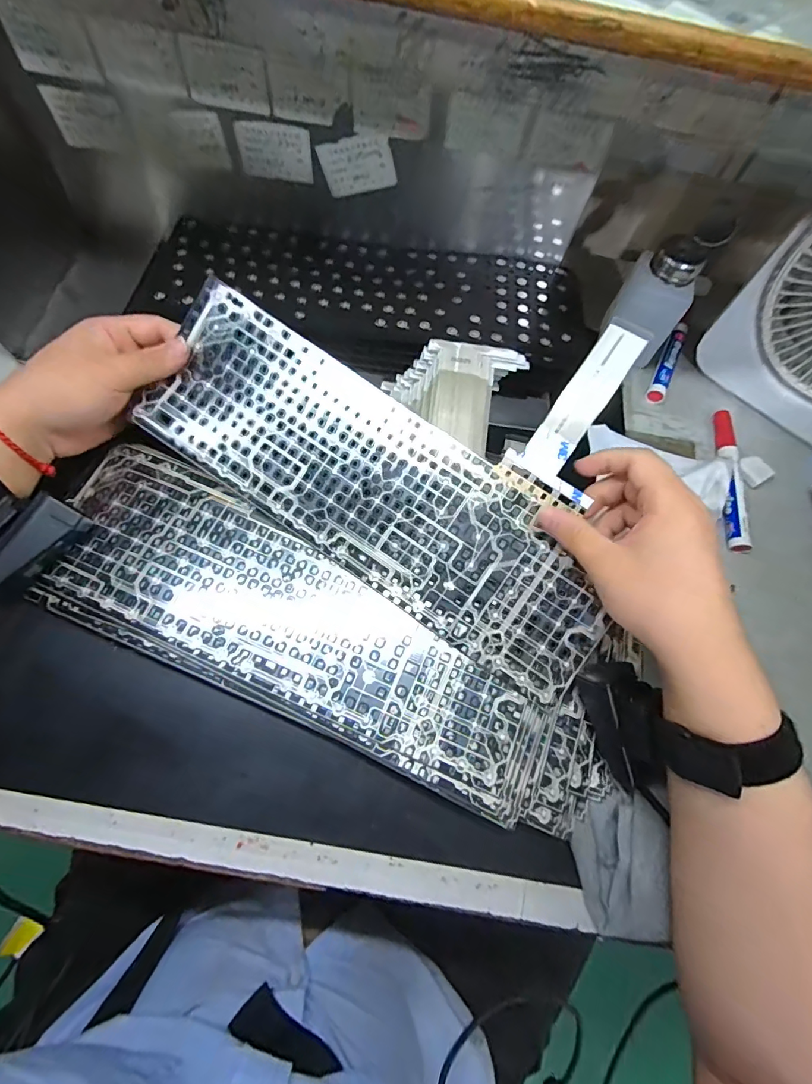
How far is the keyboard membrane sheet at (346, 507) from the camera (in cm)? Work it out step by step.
Edges: (182, 371), (608, 631)
True size ≈ 35.2 cm
Size in the image = sqrt((608 - 182)^2 + (631 - 371)^2) = 499 px
Focal length ≈ 460 px
Depth = focal length * true size / size in the image = 460 * 35.2 / 499 = 32.4 cm
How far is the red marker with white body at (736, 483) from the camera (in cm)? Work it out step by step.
Edges: (722, 410), (739, 553)
True size ≈ 12.6 cm
Size in the image = sqrt((739 - 722)^2 + (553 - 410)^2) = 144 px
Depth = focal length * true size / size in the image = 460 * 12.6 / 144 = 40.2 cm
